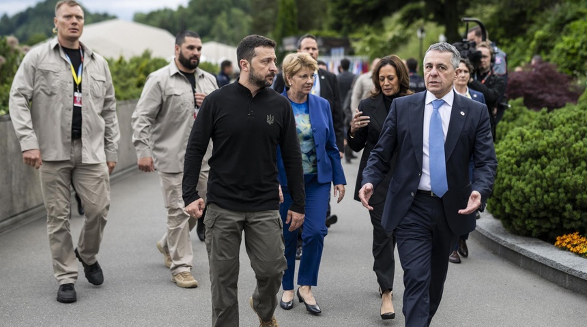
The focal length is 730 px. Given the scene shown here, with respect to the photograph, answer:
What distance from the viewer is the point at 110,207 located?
10.3 metres

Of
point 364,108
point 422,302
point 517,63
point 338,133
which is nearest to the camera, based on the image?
point 422,302

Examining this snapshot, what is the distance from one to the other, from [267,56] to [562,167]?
380 cm

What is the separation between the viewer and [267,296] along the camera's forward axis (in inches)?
189

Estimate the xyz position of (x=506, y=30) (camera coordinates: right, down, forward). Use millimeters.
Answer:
(8968, -5611, 30547)

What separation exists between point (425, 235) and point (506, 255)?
10.6ft

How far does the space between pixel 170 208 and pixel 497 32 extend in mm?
26296

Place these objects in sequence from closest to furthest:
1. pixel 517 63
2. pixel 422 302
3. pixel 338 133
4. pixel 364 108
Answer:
pixel 422 302
pixel 364 108
pixel 338 133
pixel 517 63

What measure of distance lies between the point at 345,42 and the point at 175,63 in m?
47.0

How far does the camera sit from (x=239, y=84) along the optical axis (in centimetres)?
457

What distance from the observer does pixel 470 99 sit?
4.58 m

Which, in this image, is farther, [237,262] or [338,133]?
[338,133]

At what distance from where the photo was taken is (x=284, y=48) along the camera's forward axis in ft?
171

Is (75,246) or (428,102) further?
(75,246)

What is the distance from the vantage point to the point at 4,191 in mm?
8445

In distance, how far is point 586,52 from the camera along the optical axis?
15922 millimetres

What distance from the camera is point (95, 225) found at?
614 centimetres

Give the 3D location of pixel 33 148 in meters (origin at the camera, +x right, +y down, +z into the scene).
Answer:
(-2.02, -0.11, 5.64)

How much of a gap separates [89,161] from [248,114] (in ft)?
6.84

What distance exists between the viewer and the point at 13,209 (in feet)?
28.8

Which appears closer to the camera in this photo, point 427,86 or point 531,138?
point 427,86

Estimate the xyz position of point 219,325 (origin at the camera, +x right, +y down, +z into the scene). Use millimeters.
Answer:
(-466, 1024, 4570)

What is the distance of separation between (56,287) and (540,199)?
4.52 metres
